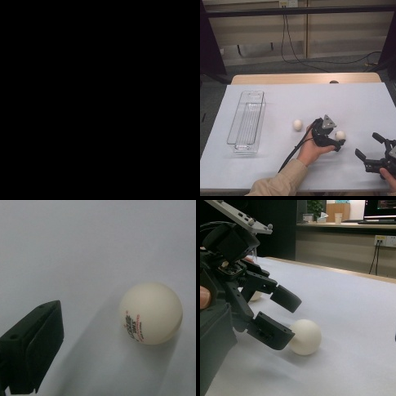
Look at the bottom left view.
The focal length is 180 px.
the ball at 151,313 aperture needed	1.5 inches
the ball at 151,313 camera distance	3.9 inches
